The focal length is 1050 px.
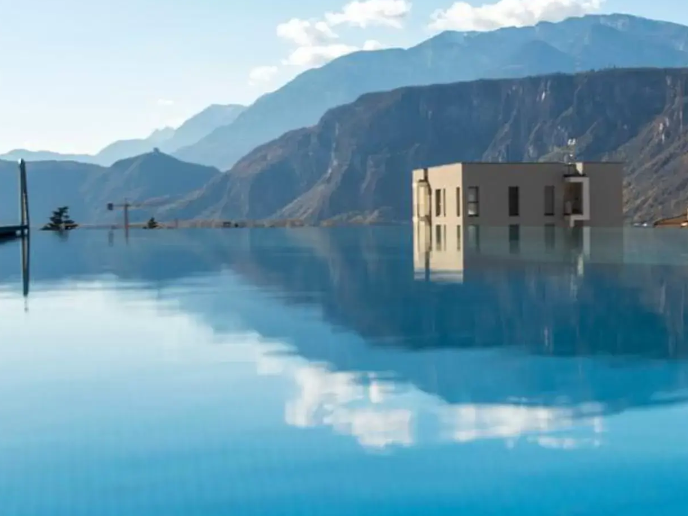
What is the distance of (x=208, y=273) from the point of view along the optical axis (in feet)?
33.0

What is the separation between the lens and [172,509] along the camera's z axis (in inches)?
83.6

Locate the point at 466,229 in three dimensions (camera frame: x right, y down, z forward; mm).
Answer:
(4209, -1029, 35986)

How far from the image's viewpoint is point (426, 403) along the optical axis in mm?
3207

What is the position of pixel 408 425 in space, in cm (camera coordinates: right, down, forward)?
(18, 45, 290)

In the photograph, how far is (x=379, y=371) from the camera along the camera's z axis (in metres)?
3.85

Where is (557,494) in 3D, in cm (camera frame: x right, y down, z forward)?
(43, 48, 220)

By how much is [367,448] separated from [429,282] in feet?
19.1

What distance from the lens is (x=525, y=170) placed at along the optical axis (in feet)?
132

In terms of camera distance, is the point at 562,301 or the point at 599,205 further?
the point at 599,205

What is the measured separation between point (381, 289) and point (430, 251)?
756cm

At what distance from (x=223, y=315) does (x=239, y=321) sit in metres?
0.29

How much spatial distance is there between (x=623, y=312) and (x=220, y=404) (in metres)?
3.26

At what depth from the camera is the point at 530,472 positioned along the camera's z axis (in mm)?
2376

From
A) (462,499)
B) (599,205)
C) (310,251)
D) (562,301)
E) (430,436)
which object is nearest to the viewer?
(462,499)

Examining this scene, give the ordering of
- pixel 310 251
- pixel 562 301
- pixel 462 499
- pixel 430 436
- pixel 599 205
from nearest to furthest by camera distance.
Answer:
pixel 462 499, pixel 430 436, pixel 562 301, pixel 310 251, pixel 599 205

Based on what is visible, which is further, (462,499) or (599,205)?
(599,205)

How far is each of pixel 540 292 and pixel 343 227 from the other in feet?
94.4

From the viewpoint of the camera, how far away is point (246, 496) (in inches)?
87.2

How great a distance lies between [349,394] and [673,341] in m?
1.91

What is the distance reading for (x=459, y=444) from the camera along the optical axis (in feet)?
8.72

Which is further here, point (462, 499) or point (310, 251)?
point (310, 251)

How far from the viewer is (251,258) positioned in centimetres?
1338
